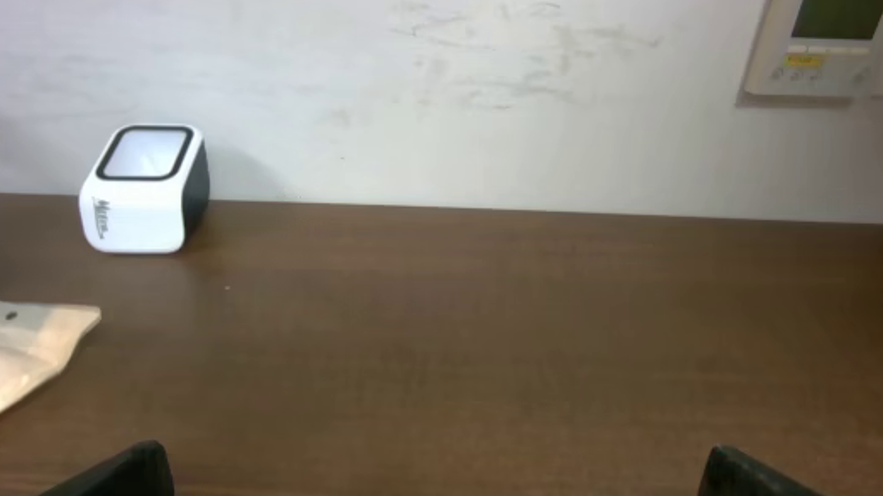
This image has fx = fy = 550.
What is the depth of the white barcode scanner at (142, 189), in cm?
51.1
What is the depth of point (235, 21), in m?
0.542
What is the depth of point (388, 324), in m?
0.425
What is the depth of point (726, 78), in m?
0.574
